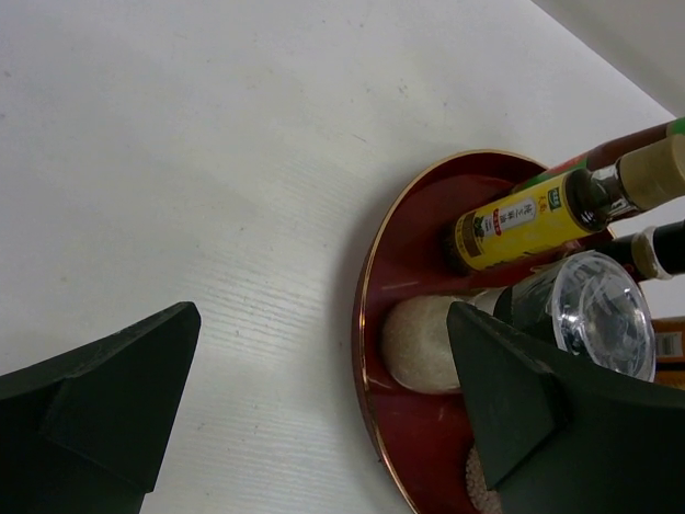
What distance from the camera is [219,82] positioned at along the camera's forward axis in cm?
26.9

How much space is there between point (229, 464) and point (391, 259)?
0.525 ft

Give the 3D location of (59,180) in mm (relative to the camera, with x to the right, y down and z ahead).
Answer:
(-144, -39, 214)

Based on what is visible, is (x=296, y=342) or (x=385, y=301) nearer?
(x=296, y=342)

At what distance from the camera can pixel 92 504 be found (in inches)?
3.37

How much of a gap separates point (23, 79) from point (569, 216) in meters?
0.296

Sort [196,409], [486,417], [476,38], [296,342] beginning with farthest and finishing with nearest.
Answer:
[476,38] > [296,342] > [196,409] > [486,417]

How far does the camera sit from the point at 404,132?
33.3cm

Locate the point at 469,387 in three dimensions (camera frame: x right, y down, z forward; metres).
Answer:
(0.038, 0.039, 0.127)

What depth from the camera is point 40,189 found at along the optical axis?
0.209m

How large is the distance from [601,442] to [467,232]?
23.6 centimetres

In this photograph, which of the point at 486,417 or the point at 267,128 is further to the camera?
the point at 267,128

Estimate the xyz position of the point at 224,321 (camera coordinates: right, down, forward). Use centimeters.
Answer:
(-6.6, 3.6, 23.5)

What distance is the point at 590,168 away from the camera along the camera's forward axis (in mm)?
277

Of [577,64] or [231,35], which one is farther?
[577,64]

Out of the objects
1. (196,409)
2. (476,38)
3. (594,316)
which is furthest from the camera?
(476,38)

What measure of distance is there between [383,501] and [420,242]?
0.559ft

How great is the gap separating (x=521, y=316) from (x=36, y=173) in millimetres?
239

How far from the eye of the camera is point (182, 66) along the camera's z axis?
0.260 m

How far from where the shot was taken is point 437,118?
354mm

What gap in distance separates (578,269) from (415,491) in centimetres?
17.2

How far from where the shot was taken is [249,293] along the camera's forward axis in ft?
0.806

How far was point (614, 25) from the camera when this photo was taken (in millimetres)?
508
